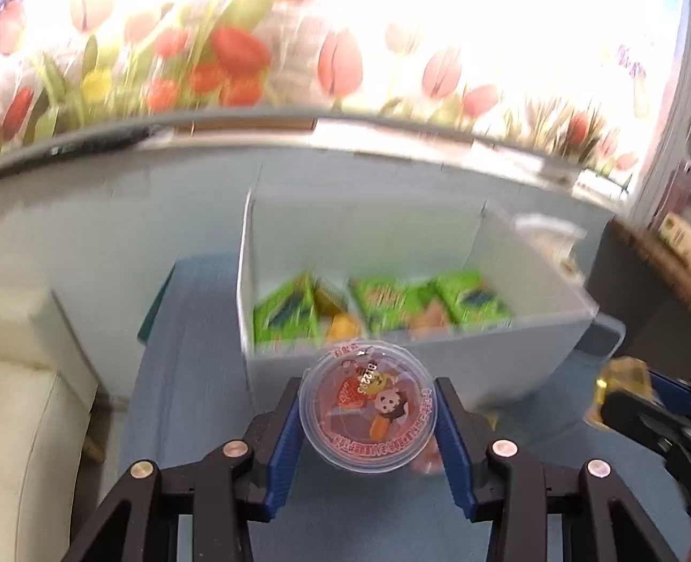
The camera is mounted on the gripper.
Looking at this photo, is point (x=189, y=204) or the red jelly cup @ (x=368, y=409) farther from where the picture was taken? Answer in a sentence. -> Comparing the red jelly cup @ (x=368, y=409) and point (x=189, y=204), the more distant object is point (x=189, y=204).
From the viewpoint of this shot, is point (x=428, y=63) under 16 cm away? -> no
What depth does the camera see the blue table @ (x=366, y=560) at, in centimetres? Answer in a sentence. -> The estimated depth of the blue table @ (x=366, y=560) from the camera is 16.6 cm.
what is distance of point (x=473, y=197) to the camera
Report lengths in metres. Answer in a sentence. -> Point (x=473, y=197) lies at roughly 0.522 m from the camera.
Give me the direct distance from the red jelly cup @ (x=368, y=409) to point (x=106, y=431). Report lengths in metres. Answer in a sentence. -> In the real scene, the red jelly cup @ (x=368, y=409) and point (x=106, y=431) are separated by 0.999 m, point to point.
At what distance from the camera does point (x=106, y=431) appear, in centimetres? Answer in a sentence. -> Seen from the camera, point (x=106, y=431) lies at a depth of 69.6 cm.
